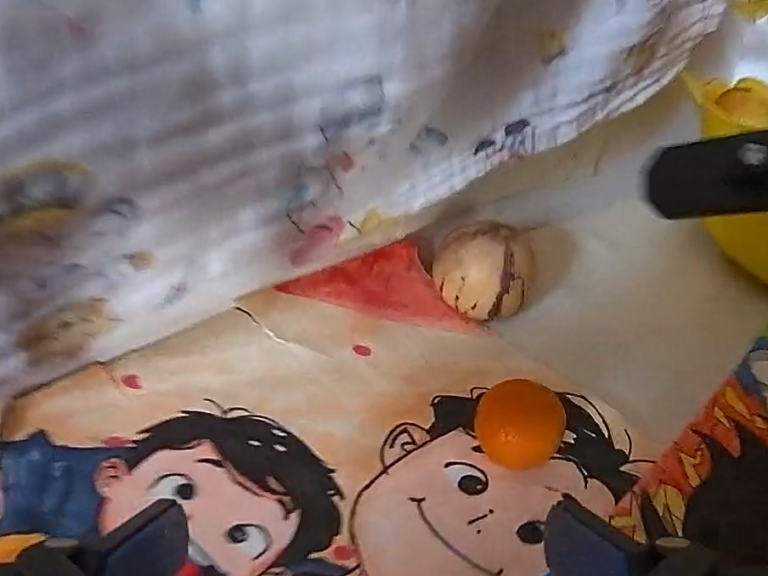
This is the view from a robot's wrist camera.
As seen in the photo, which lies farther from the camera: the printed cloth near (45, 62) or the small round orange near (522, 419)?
small round orange
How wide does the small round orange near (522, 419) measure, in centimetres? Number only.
3.4
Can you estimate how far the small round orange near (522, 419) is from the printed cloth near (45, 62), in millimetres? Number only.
184
